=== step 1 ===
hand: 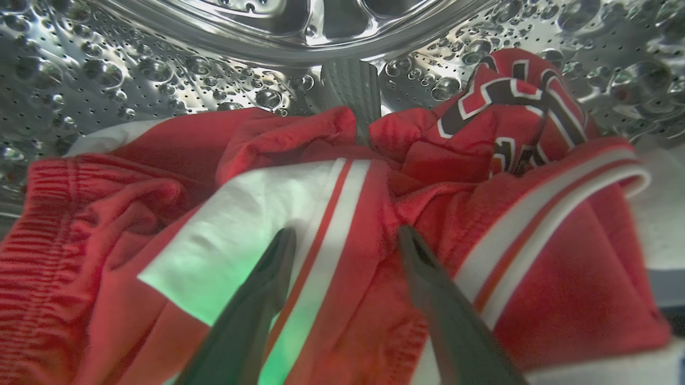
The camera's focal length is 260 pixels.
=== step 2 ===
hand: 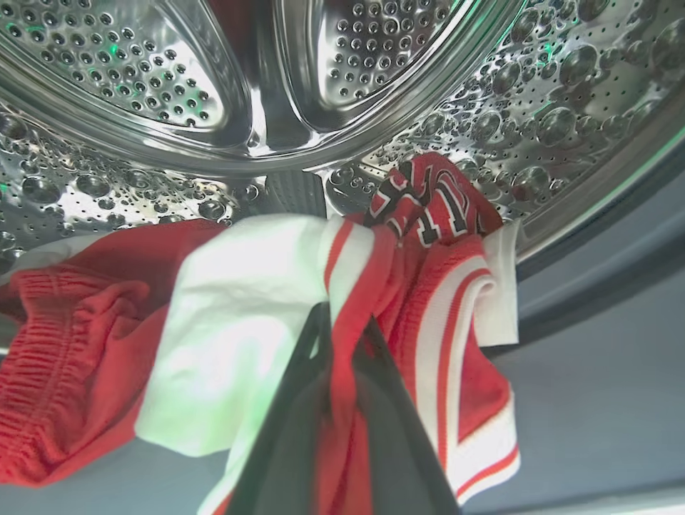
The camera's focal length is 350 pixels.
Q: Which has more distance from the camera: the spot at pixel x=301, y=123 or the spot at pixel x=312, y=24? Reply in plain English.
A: From the camera's viewpoint, the farther of the spot at pixel x=312, y=24 and the spot at pixel x=301, y=123 is the spot at pixel x=301, y=123.
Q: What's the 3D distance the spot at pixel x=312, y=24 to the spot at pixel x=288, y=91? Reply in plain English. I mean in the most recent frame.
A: As the crow flies, the spot at pixel x=312, y=24 to the spot at pixel x=288, y=91 is 5.8 centimetres.
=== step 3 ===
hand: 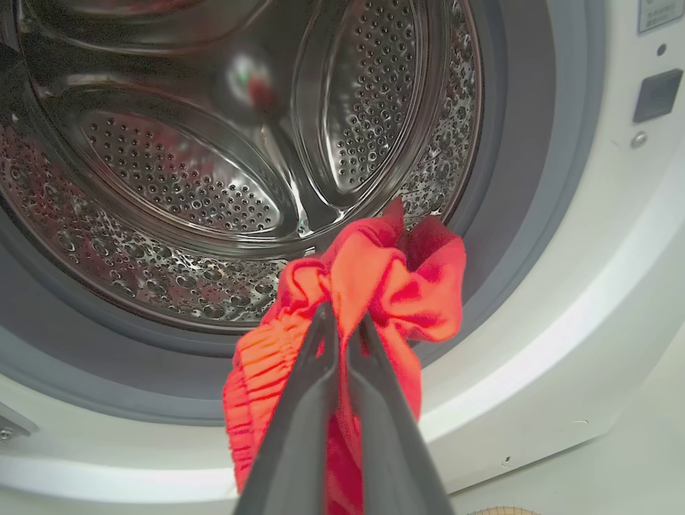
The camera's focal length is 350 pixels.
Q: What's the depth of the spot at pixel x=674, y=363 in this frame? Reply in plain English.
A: The spot at pixel x=674, y=363 appears at a camera distance of 52.0 centimetres.
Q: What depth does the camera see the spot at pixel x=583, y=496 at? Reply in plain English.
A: The spot at pixel x=583, y=496 has a depth from the camera of 40.2 centimetres.
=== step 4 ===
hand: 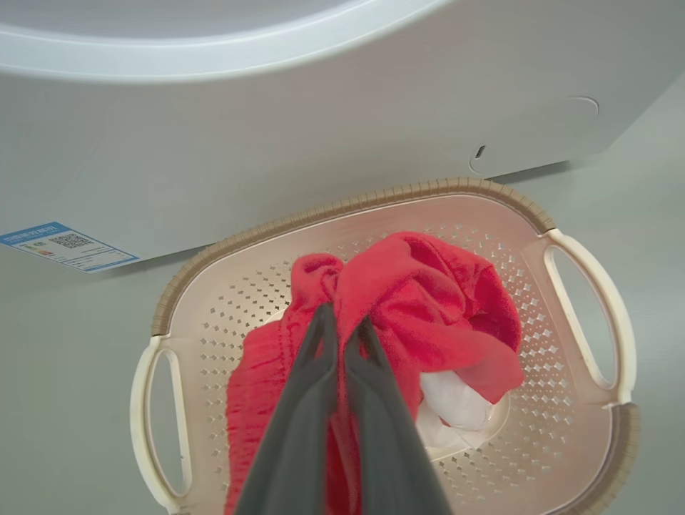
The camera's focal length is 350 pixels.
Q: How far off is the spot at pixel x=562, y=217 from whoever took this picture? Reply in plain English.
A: The range from the camera to the spot at pixel x=562, y=217 is 37.1 centimetres.
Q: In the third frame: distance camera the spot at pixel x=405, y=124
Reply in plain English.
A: The z-distance from the camera to the spot at pixel x=405, y=124 is 46.5 centimetres.
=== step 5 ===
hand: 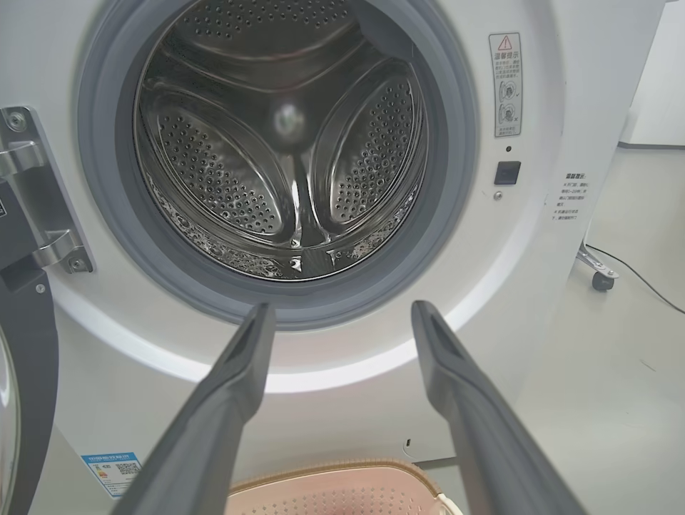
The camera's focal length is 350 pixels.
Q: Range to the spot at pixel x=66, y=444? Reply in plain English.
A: Looking through the camera, the spot at pixel x=66, y=444 is about 43.1 centimetres away.
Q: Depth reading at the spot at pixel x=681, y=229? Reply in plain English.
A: From where the picture was taken, the spot at pixel x=681, y=229 is about 133.1 centimetres away.
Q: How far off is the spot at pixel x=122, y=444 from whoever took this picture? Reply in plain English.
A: The spot at pixel x=122, y=444 sits 40.6 centimetres from the camera.
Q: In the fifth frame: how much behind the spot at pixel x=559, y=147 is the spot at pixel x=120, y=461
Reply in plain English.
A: The range offset of the spot at pixel x=120, y=461 beyond the spot at pixel x=559, y=147 is 11.9 centimetres.
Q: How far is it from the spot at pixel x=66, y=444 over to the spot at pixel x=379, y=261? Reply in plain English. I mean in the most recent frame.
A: The spot at pixel x=379, y=261 lies at a distance from the spot at pixel x=66, y=444 of about 47.9 centimetres.
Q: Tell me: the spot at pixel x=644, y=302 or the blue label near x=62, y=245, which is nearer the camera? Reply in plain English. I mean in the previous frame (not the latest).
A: For the spot at pixel x=644, y=302 versus the blue label near x=62, y=245, closer to the camera is the blue label near x=62, y=245.
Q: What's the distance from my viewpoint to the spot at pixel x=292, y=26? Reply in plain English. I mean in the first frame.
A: From the look of it, the spot at pixel x=292, y=26 is 23.8 centimetres from the camera.
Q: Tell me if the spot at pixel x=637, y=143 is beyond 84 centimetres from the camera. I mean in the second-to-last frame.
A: Nope.
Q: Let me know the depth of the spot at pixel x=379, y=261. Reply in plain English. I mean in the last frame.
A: The spot at pixel x=379, y=261 sits 35.1 centimetres from the camera.
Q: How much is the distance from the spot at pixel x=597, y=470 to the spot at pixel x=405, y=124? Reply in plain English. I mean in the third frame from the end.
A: distance from the spot at pixel x=597, y=470 to the spot at pixel x=405, y=124 is roughly 50.9 centimetres
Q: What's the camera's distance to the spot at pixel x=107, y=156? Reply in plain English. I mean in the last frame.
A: The camera is separated from the spot at pixel x=107, y=156 by 26.6 centimetres.
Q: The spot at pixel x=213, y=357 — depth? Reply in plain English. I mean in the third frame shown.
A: Seen from the camera, the spot at pixel x=213, y=357 lies at a depth of 26.0 centimetres.
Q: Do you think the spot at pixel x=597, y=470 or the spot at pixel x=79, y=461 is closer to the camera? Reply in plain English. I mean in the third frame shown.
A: Depth-wise, of the spot at pixel x=597, y=470 and the spot at pixel x=79, y=461, the nearer is the spot at pixel x=79, y=461.
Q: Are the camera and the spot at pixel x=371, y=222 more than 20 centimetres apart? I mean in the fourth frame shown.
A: Yep.
